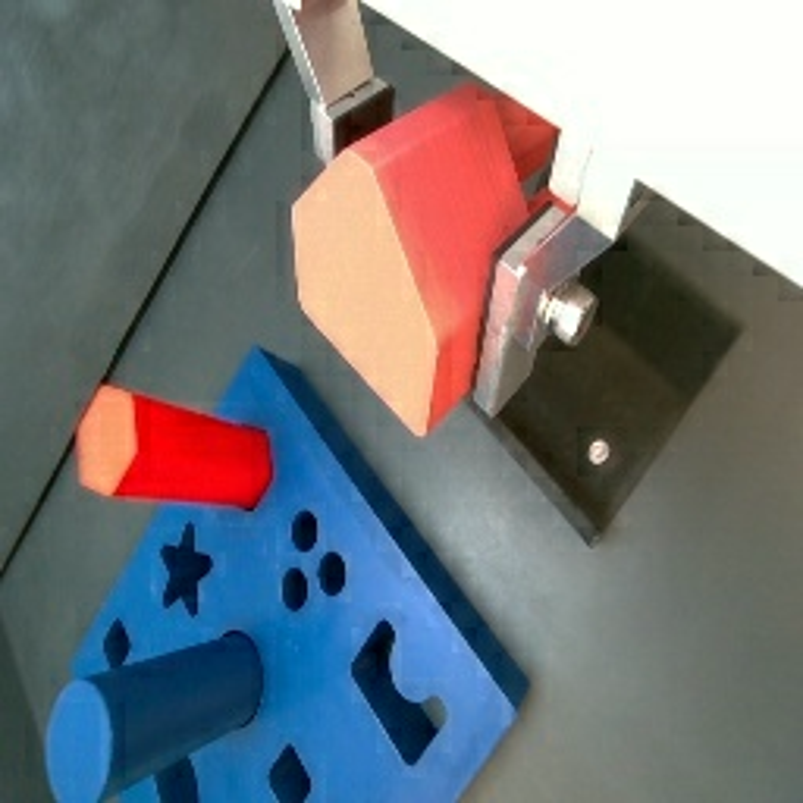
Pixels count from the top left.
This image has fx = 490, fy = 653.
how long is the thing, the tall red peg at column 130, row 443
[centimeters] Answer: Around 10.3 centimeters
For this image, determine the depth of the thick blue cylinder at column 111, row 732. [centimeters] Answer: Around 20.5 centimeters
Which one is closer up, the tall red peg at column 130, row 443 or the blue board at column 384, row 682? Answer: The tall red peg
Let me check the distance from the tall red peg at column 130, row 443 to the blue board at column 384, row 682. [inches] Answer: Around 6.8 inches
